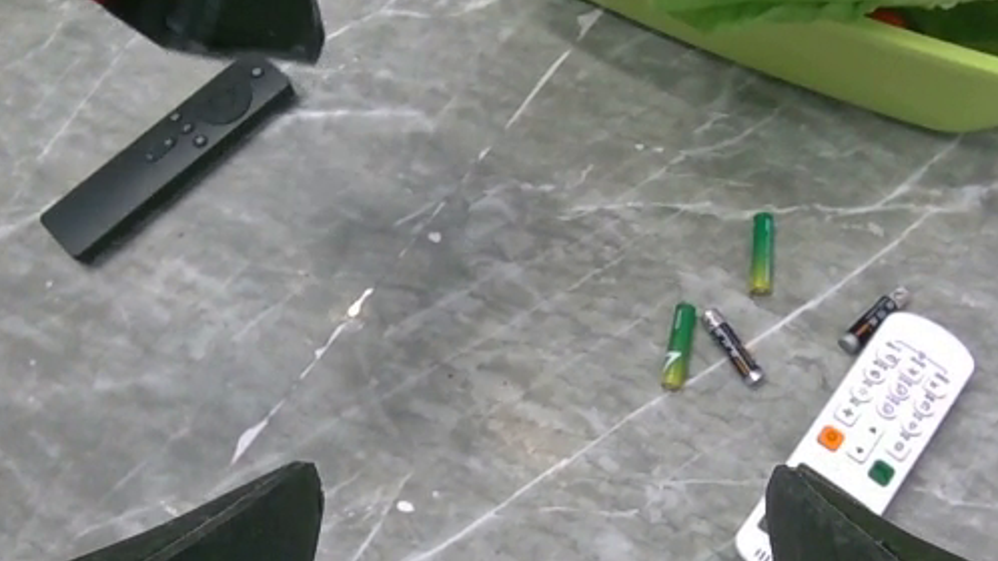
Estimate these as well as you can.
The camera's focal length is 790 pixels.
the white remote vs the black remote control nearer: The white remote
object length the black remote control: 6in
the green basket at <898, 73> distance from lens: 15in
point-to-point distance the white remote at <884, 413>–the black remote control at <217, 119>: 15in
